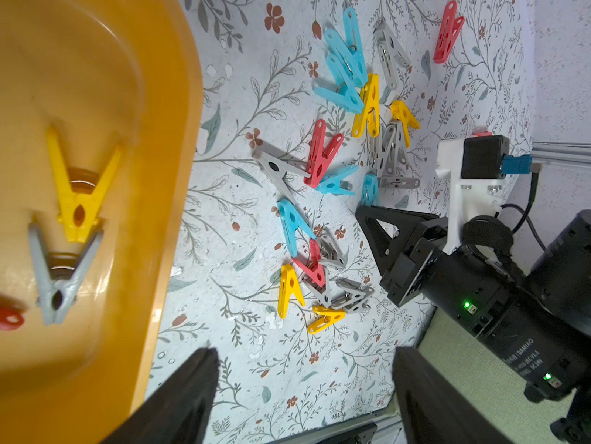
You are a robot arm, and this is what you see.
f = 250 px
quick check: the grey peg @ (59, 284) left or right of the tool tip Left
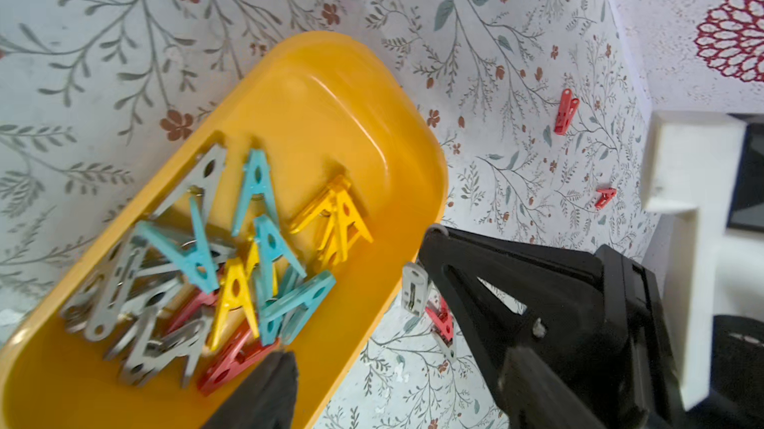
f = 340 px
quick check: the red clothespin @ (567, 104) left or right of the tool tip Right
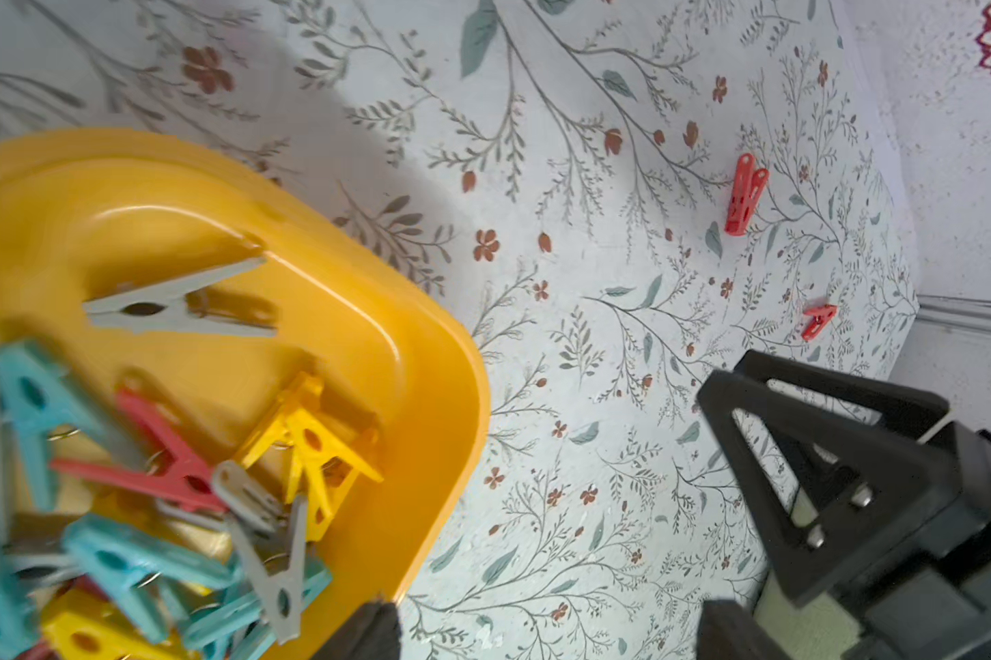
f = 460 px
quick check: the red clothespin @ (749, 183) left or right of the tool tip Right
